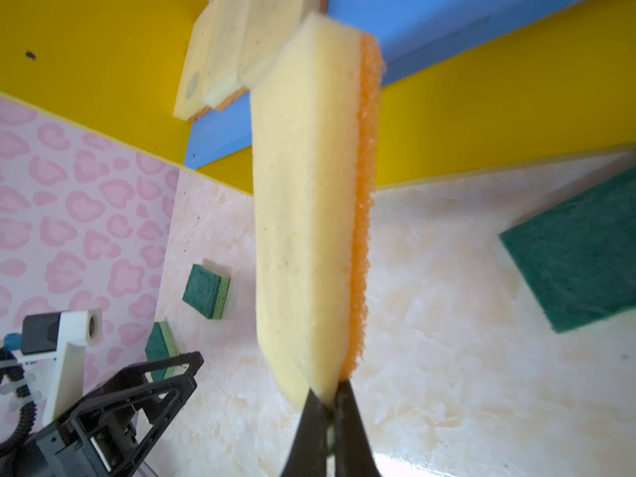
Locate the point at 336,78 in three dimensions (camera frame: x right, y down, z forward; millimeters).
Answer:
(5, -40, 71)

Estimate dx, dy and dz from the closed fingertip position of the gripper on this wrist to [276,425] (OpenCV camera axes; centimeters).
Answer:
(-5.3, 16.4, 23.4)

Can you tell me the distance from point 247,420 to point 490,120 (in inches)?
16.87

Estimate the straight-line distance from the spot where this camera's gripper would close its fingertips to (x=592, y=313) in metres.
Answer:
0.17

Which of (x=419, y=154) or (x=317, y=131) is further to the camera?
(x=419, y=154)

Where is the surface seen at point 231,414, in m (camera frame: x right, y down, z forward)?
(-0.124, 0.239, 0.390)

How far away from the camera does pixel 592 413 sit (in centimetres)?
15.6

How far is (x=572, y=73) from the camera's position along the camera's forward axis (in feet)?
0.61

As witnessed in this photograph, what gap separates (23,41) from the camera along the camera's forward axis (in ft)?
0.74

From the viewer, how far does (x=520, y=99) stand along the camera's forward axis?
206mm

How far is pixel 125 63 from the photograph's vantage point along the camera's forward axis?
0.27 meters

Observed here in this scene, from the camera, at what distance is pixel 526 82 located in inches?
8.09

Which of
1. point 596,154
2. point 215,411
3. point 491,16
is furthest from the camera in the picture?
point 215,411

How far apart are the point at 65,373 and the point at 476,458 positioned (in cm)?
32.9

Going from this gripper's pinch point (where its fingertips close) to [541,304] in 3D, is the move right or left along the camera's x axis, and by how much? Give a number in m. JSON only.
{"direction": "right", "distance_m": 0.144}

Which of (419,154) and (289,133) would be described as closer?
(289,133)

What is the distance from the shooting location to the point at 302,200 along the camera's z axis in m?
0.08

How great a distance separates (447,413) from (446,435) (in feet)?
0.05

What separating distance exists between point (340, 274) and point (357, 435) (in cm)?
3.8

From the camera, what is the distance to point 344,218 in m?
0.07

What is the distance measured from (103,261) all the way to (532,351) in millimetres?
846

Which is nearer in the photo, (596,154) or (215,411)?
(596,154)

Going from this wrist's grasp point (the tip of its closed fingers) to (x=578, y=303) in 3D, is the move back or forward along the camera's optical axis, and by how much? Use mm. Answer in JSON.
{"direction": "forward", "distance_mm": 62}

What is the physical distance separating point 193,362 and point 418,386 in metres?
0.25

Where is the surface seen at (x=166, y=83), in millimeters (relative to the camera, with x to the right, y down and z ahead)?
(-165, -159, 300)

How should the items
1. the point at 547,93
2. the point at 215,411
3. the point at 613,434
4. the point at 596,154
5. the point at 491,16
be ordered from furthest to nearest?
1. the point at 215,411
2. the point at 547,93
3. the point at 596,154
4. the point at 613,434
5. the point at 491,16

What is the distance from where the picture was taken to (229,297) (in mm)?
456
